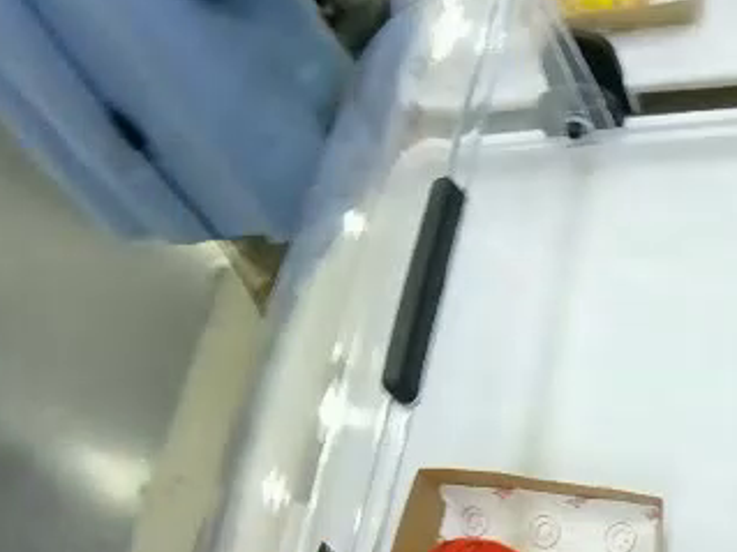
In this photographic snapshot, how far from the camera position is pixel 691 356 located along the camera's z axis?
448 millimetres

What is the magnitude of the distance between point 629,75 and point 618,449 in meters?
0.294

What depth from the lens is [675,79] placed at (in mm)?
562

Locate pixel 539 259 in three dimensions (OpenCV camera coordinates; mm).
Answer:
(107, -11, 521)

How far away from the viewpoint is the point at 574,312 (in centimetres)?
49.1

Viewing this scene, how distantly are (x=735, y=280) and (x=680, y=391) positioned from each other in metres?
0.082

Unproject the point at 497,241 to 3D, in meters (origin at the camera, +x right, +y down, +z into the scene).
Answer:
(0.084, -0.023, 0.540)

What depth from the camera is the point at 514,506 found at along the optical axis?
0.432 m

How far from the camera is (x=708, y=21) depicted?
602mm

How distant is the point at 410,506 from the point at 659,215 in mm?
239

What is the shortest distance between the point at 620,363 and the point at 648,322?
0.032m

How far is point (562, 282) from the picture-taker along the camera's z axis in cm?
50.5

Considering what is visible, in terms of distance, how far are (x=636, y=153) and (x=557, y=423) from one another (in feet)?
0.673

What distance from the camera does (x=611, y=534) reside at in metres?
0.403

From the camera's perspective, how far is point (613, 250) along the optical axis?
505 mm

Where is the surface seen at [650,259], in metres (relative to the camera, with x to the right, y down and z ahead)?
(0.172, -0.011, 0.493)

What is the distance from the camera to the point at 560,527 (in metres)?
0.415
